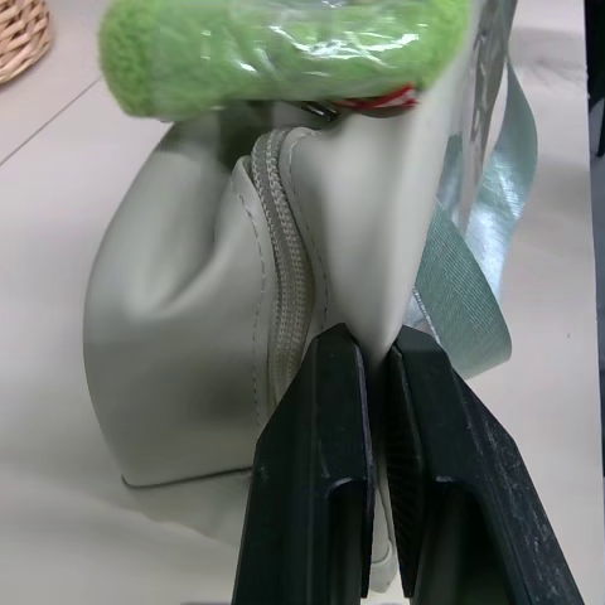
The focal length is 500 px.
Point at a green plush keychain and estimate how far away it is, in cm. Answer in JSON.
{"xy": [177, 57], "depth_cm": 8.8}
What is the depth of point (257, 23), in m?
0.09
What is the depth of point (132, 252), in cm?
10.5
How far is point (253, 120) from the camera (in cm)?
10.8
